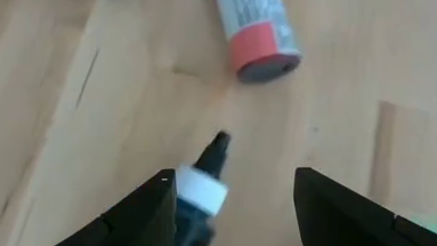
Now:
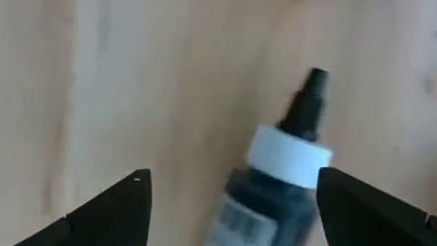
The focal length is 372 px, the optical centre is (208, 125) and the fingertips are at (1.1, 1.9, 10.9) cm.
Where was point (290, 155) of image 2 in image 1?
[199, 187]
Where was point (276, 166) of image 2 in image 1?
[188, 193]
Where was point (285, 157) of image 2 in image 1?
[196, 188]
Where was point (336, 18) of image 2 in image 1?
[245, 109]
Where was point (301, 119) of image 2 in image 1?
[209, 164]
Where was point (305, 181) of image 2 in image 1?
[206, 207]
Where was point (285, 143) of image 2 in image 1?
[197, 178]
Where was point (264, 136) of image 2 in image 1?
[182, 172]
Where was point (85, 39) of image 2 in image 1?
[67, 97]
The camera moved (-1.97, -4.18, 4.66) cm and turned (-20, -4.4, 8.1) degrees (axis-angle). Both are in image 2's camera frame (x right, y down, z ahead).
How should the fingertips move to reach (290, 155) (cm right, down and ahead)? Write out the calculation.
Match in image 1: (199, 187)
Lens distortion: small
With the camera's turn undone = (199, 187) rotated by (20, 4.4, -8.1) degrees = (227, 55)
Parallax in y = 55 − 155 = -100 px
Pixels from centre = 55 − 125 = -70 px
Depth = (focal length × move down − pixels from centre × move ahead) ÷ parallax = (372 × (-4.18) − (-70) × 4.66) ÷ (-100) = (-1554.96 − (-326.2)) ÷ (-100) = -1228.76 ÷ (-100) = 12.3 cm
Right of the camera = (x − centre x) × depth ÷ focal length = (290 − 208) × 12.3 ÷ 372 = 2.7 cm
Down from the camera = (y − centre y) × depth ÷ focal length = (155 − 125) × 12.3 ÷ 372 = 1.0 cm
From the fingertips = (right, down, depth) − fingertips = (2.7, 1.0, 12.3) − (1.1, 1.9, 10.9) = (1.6, -0.9, 1.4) cm
Between the fingers? no
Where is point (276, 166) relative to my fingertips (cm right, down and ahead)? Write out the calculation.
Match in image 1: (188, 193)
Lens distortion: small
With the camera's turn undone = (188, 193) rotated by (20, 4.4, -8.1) degrees = (217, 62)
Parallax in y = 62 − 166 = -104 px
Pixels from centre = 62 − 125 = -63 px
Depth = (focal length × move down − pixels from centre × move ahead) ÷ parallax = (372 × (-4.18) − (-63) × 4.66) ÷ (-104) = (-1554.96 − (-293.58)) ÷ (-104) = -1261.38 ÷ (-104) = 12.1 cm
Right of the camera = (x − centre x) × depth ÷ focal length = (276 − 208) × 12.1 ÷ 372 = 2.2 cm
Down from the camera = (y − centre y) × depth ÷ focal length = (166 − 125) × 12.1 ÷ 372 = 1.3 cm
From the fingertips = (right, down, depth) − fingertips = (2.2, 1.3, 12.1) − (1.1, 1.9, 10.9) = (1.1, -0.6, 1.2) cm
Between the fingers? maybe
